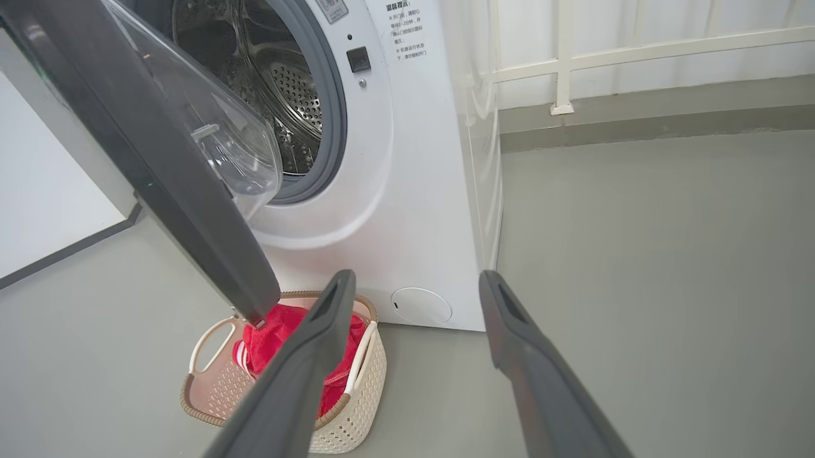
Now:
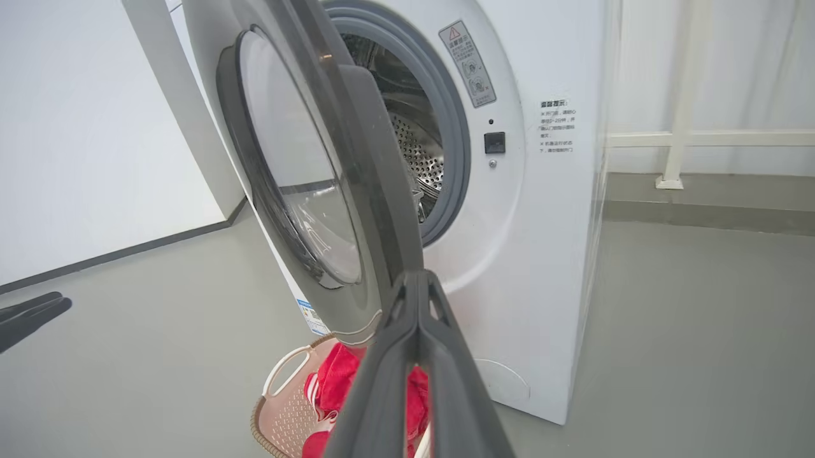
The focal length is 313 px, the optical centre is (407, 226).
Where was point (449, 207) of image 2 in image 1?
[334, 142]
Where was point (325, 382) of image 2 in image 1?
[252, 344]
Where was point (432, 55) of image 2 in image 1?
out of view
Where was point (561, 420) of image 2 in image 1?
[482, 327]
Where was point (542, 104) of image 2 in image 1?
[388, 7]
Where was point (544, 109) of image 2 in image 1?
[391, 12]
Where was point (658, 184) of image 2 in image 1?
[552, 111]
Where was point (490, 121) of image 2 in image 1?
[349, 36]
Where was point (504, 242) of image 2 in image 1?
[391, 164]
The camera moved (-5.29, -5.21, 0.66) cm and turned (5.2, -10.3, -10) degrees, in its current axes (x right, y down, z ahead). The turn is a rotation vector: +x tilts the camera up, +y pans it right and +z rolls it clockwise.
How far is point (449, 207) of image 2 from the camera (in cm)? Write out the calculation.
In image 1: (334, 142)
Lens distortion: small
Corrected for the turn = (334, 142) rotated by (-5.2, 10.3, 10) degrees = (405, 167)
Disparity in x = 405 − 449 = -44 px
Pixels from centre = 405 − 407 = -2 px
Depth = (focal length × move right − pixels from centre × move ahead) / disparity = (313 × (-5.29) − (-2) × 0.66) / (-44) = (-1655.77 − (-1.32)) / (-44) = -1654.45 / (-44) = 37.6 cm
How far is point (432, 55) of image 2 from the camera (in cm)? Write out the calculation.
In image 1: out of view, so can't triangulate
Depth by eye ≈ 30.7 cm
